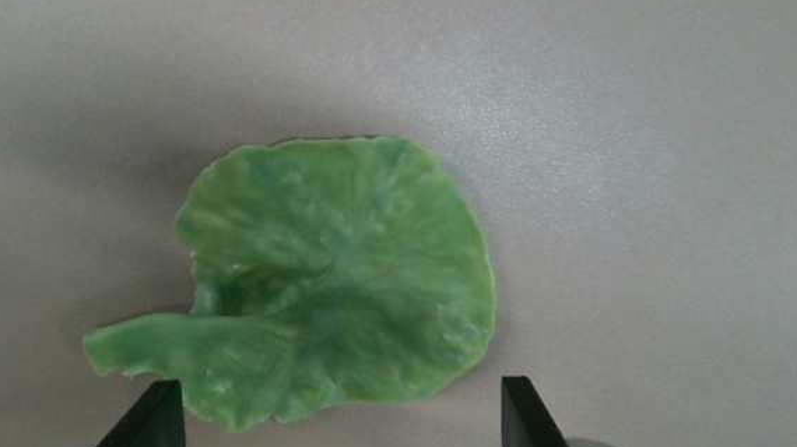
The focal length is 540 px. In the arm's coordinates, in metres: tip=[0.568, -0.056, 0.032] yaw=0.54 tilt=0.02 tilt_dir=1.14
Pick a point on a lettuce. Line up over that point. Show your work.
Lettuce: pixel (334, 299)
Where the gripper would land: (347, 343)
Error right in the picture ≈ -0.004 m
Error up in the picture ≈ 0.016 m
Picture right, in the arm's axes = (cos(yaw), sin(yaw)) = (cos(0.54), sin(0.54)) = (0.858, 0.514)
Picture up, in the arm's axes = (-sin(yaw), cos(yaw)) = (-0.514, 0.858)
Move = error right × picture right + error up × picture up = -0.004 × (0.858, 0.514) + 0.016 × (-0.514, 0.858) = (-0.012, 0.012) m
New position = tip + move = (0.568, -0.056) + (-0.012, 0.012) = (0.556, -0.044) m
Length of the move = √((-0.012)² + 0.012²) = 0.017 m
Lined up to begin with (within 0.02 m)? 0.017 < 0.02, so yes
